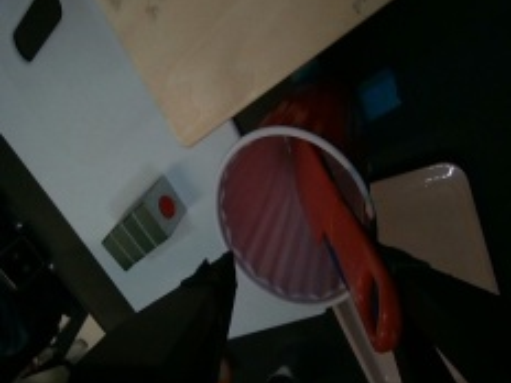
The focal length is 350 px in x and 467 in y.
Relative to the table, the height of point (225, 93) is 10.3 cm.
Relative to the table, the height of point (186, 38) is 10.3 cm.
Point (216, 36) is 10.4 cm above the table.
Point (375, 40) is 0.0 cm above the table.
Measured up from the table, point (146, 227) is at 3.7 cm.
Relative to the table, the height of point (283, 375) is 2.7 cm.
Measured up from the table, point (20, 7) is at 0.0 cm.
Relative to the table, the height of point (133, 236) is 3.7 cm.
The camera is 25.5 cm above the table.
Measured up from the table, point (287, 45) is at 10.4 cm.
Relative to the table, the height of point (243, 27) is 10.4 cm.
